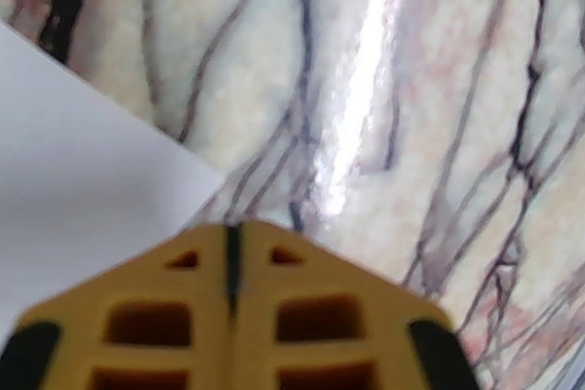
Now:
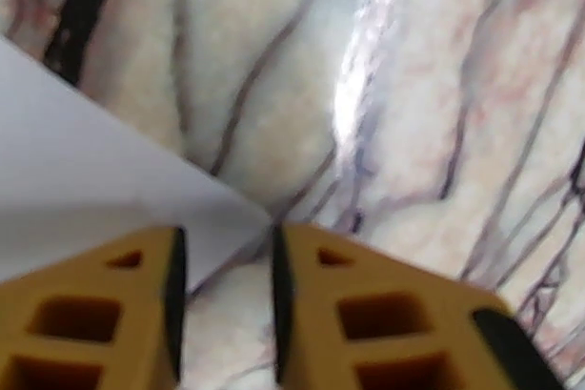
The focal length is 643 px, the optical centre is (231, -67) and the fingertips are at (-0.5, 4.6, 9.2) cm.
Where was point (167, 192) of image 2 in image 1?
[142, 158]
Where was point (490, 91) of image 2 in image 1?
[418, 68]
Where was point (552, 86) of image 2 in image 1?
[478, 65]
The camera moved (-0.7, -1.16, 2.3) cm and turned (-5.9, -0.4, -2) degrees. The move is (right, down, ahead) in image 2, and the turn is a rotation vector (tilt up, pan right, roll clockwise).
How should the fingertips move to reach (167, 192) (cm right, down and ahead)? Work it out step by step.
Match in image 1: (142, 158)
Lens distortion: small
Without the rotation = (142, 158) rotated by (5.9, 0.4, 2) degrees = (143, 83)
Shift in y = 83 - 192 = -109 px
Pixels from centre = 83 - (-67) = 150 px
Depth = (focal length × move down - pixels from centre × move ahead) / shift = (643 × (-1.16) - 150 × 2.3) / (-109) = (-745.88 - 345) / (-109) = -1090.88 / (-109) = 10.0 cm
Right of the camera ≈ -1.1 cm
Down from the camera ≈ 4.3 cm
From the fingertips = (right, down, depth) - fingertips = (-1.1, 4.3, 10.0) - (-0.5, 4.6, 9.2) = (-0.6, -0.3, 0.8) cm
Is that point where the fingertips would close? maybe
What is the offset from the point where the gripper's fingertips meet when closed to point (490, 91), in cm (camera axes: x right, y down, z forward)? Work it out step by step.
Match in image 1: (418, 68)
Lens distortion: small
Without the rotation = (418, 68) rotated by (5.9, 0.4, 2) degrees = (416, 7)
Shift in y = 7 - 91 = -84 px
Pixels from centre = 7 - (-67) = 74 px
Depth = (focal length × move down - pixels from centre × move ahead) / shift = (643 × (-1.16) - 74 × 2.3) / (-84) = (-745.88 - 170.2) / (-84) = -916.08 / (-84) = 10.9 cm
Right of the camera ≈ 4.8 cm
Down from the camera ≈ 2.9 cm
From the fingertips = (right, down, depth) - fingertips = (4.8, 2.9, 10.9) - (-0.5, 4.6, 9.2) = (5.3, -1.7, 1.7) cm
Is that point where the fingertips would close? no
